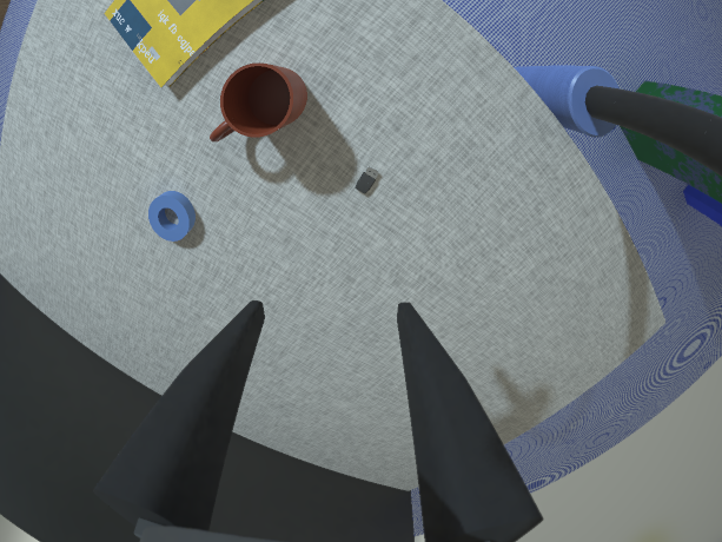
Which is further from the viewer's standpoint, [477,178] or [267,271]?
[267,271]

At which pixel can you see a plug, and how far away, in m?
(366, 179), 0.361 m

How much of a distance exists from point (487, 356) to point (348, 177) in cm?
37.6

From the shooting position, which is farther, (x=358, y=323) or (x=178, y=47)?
(x=358, y=323)

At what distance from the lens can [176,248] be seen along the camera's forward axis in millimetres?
414

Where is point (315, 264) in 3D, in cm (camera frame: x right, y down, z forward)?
(-6.0, -0.9, 42.8)

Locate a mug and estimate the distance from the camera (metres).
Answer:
(259, 100), 0.314 metres

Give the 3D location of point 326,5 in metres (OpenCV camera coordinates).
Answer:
(-0.035, -0.276, 0.263)

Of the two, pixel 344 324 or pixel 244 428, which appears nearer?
pixel 344 324

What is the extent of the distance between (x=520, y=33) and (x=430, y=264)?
112.8 centimetres

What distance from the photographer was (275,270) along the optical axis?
1.422ft

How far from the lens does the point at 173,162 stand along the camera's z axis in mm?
350

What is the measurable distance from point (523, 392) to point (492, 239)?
37.6 cm

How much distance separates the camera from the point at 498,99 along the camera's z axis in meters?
0.314

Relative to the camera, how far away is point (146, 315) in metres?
0.482

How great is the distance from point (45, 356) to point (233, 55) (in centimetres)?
68.6

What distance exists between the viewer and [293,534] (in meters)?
0.557

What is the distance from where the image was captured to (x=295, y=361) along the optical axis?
52.6 cm

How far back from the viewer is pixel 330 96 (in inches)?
12.51
